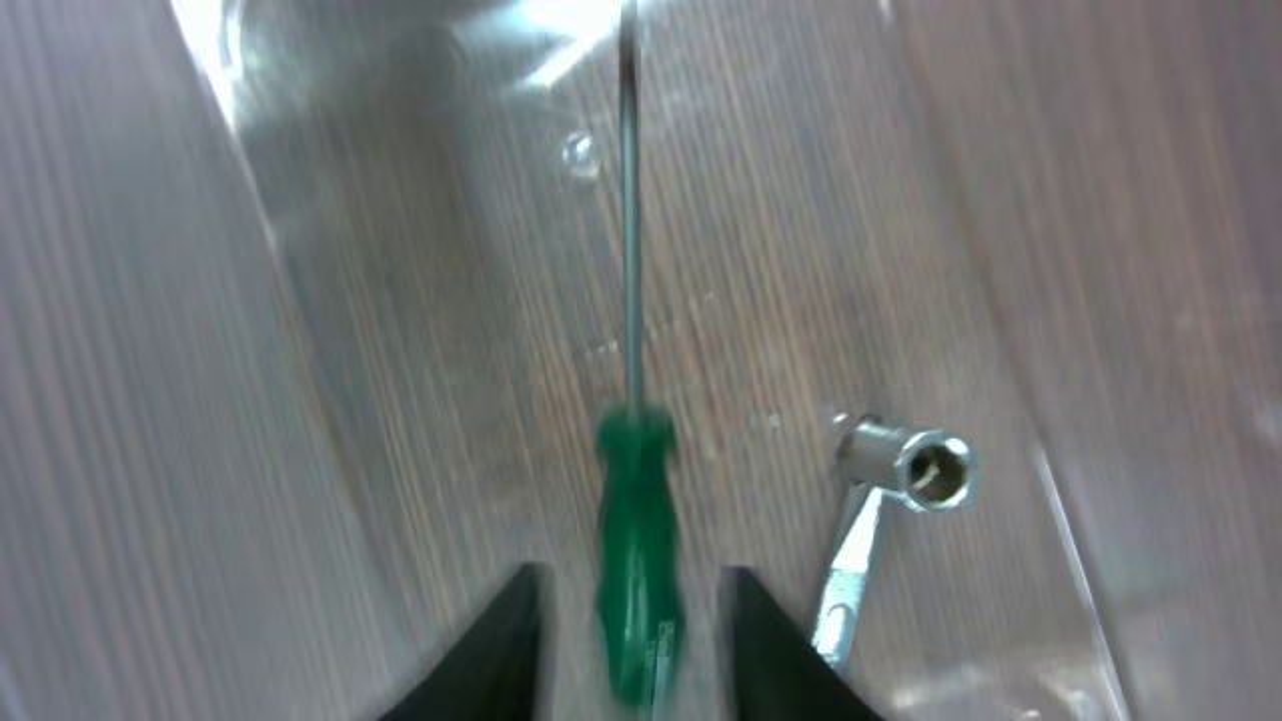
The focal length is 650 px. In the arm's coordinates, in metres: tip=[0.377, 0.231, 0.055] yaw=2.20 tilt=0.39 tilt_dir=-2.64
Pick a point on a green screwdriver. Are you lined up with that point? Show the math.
Green screwdriver: at (637, 593)
Spot straight below the gripper: (622, 487)
Error right in the image ≈ 0.004 m
Error up in the image ≈ -0.027 m
Image right, in the arm's axes = (cos(yaw), sin(yaw)) = (cos(2.20), sin(2.20)) = (-0.589, 0.808)
Image up, in the arm's axes = (-sin(yaw), cos(yaw)) = (-0.808, -0.589)
Move = error right * image right + error up * image up = 0.004 * (-0.589, 0.808) + (-0.027) * (-0.808, -0.589) = (0.019, 0.019) m
Goal = tip + move = (0.377, 0.231) + (0.019, 0.019) = (0.396, 0.250) m
Distance to move = sqrt(0.019^2 + 0.019^2) = 0.027 m
Lined up (within 0.02 m)? 0.027 >= 0.02, so no
